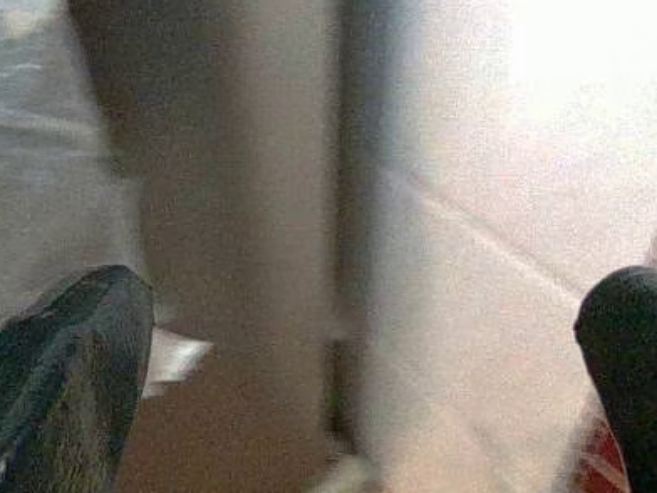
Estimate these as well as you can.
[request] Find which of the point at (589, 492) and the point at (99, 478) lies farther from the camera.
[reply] point at (589, 492)
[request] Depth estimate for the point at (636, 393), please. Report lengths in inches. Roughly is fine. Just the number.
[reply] 3
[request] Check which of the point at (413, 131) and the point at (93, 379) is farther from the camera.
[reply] point at (413, 131)
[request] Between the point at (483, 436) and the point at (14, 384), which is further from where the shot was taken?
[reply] point at (483, 436)
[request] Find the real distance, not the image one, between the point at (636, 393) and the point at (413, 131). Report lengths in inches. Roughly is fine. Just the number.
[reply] 21
